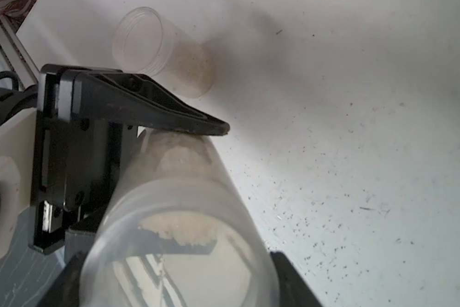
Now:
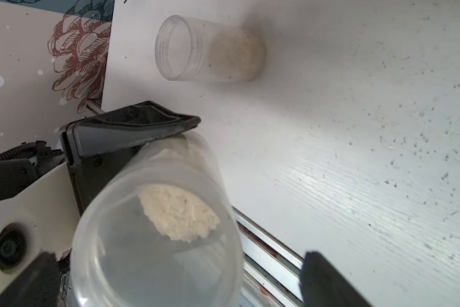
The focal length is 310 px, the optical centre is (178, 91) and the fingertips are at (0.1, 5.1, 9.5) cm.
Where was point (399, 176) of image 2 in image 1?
[274, 242]
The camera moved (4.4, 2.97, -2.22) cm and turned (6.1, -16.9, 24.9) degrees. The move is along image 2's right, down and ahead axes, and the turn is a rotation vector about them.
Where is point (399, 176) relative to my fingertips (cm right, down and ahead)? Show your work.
Match in image 1: (274, 242)
Lens distortion: small, but non-square pixels can throw off triangulation
Depth by eye ≈ 27.6 cm
Right of the camera ≈ 19.7 cm
Down from the camera ≈ 7.1 cm
From the fingertips = (right, down, depth) - fingertips = (19.7, 7.1, 27.6) - (0.1, 5.1, 9.5) = (19.6, 2.0, 18.1) cm
Would closing now pinch that exact spot? no
